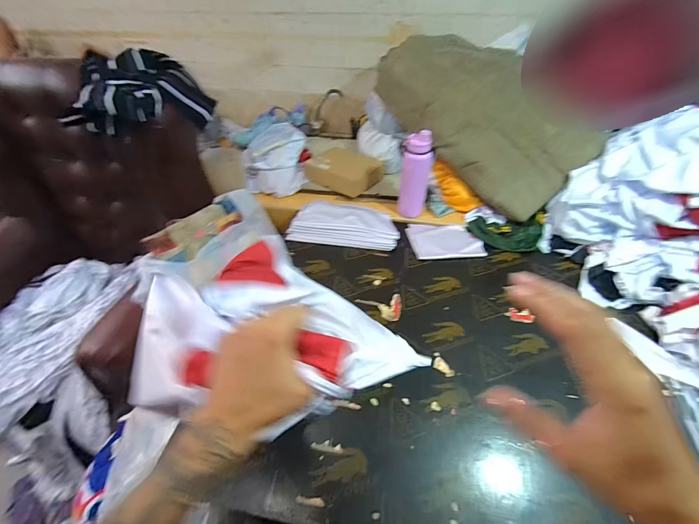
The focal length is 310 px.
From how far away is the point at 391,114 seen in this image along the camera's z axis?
1211mm

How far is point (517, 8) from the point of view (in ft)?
3.855

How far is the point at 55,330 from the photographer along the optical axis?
40.73 inches

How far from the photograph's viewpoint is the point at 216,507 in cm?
63.7

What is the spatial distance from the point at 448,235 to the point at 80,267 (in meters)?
1.378

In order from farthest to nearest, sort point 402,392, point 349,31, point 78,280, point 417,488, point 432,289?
point 349,31 → point 78,280 → point 432,289 → point 402,392 → point 417,488

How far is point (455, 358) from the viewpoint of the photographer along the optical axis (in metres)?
0.747

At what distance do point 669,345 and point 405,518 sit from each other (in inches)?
28.84

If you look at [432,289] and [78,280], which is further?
[78,280]

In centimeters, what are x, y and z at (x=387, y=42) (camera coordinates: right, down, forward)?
(17.0, -98.4, 138.0)

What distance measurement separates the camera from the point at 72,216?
51.76 inches

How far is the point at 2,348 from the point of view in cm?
101.6

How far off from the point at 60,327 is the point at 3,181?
61.5 cm

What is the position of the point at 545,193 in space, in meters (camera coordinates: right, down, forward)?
(0.650, -0.229, 1.022)

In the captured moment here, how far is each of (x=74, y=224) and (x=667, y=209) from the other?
6.813ft

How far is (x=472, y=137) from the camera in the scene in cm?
102.5

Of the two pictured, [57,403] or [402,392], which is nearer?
[402,392]

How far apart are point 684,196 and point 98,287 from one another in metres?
1.780

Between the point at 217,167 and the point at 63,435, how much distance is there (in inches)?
39.06

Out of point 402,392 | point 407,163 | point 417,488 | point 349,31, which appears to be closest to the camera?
point 417,488

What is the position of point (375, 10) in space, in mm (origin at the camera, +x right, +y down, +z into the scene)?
(112, -1068, 1310)

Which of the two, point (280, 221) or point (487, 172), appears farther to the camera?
point (280, 221)

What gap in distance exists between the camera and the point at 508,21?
3.976ft
